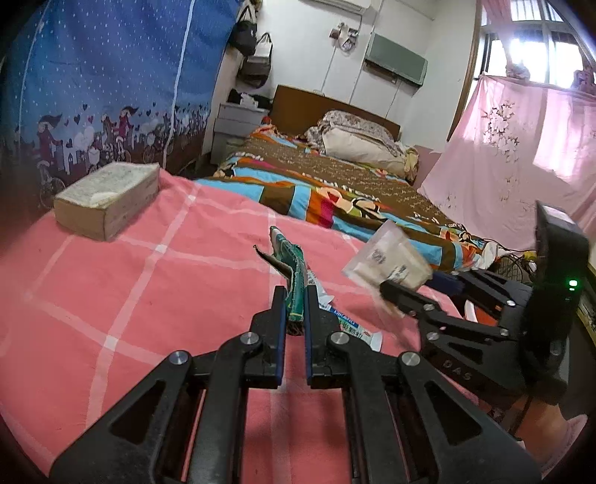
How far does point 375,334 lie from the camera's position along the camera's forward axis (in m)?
0.165

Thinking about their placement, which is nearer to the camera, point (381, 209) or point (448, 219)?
point (381, 209)

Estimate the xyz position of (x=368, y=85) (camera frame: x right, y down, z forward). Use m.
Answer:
(0.828, -1.686, 2.032)

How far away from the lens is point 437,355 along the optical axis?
0.326ft

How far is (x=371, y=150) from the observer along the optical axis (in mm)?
1811

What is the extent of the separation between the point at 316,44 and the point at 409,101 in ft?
4.095

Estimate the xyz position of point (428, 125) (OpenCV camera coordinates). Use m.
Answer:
(1.335, -1.110, 1.776)

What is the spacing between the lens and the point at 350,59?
187.9cm

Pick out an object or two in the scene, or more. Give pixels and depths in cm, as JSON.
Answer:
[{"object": "flattened green wrapper", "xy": [294, 275], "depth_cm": 12.6}, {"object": "pink checked cloth", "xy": [130, 298], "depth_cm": 12.9}]

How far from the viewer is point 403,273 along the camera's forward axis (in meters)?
0.178

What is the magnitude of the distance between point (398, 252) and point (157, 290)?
0.196m

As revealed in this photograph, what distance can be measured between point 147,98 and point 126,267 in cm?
86.2

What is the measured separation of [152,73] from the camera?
58.8 cm

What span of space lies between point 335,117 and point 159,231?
2043 mm

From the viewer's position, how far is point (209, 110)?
4.560 ft

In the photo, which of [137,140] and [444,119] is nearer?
[137,140]

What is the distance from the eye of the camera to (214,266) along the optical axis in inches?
7.23

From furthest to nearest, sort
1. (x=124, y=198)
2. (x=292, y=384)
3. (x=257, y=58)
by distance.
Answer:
(x=257, y=58)
(x=124, y=198)
(x=292, y=384)
